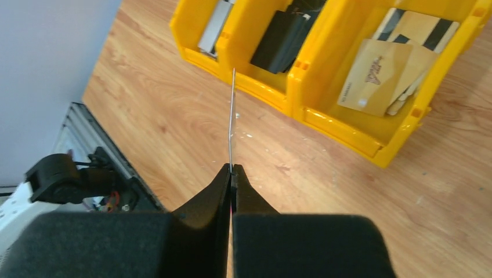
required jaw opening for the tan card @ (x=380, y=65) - 5 centimetres
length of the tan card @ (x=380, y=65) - 8 centimetres
